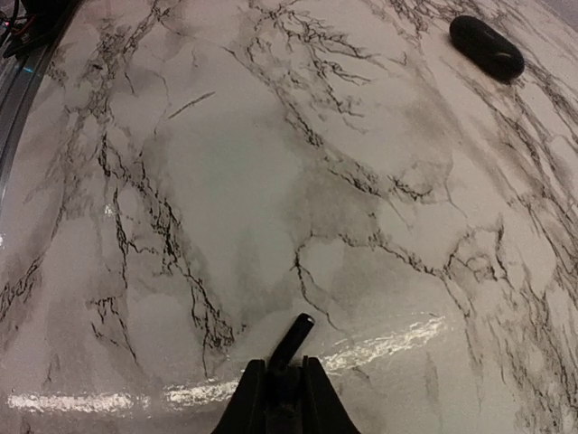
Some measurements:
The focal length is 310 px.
The estimated depth of the point at (515, 366) from the camera is 4 inches.
Measured point to point, the point at (374, 157) and the point at (345, 318) are 3 inches apart.
distance from the point at (377, 285) to the point at (411, 194) is roughly 2 inches
Of the point at (374, 157) and the point at (377, 285), nearest the camera position is the point at (377, 285).
Comparing how far the point at (345, 318) and the point at (375, 182) are from the camera, the nearer is the point at (345, 318).
The estimated depth of the point at (411, 194) from the camera is 5 inches.
The estimated depth of the point at (302, 232) from the camera is 5 inches.
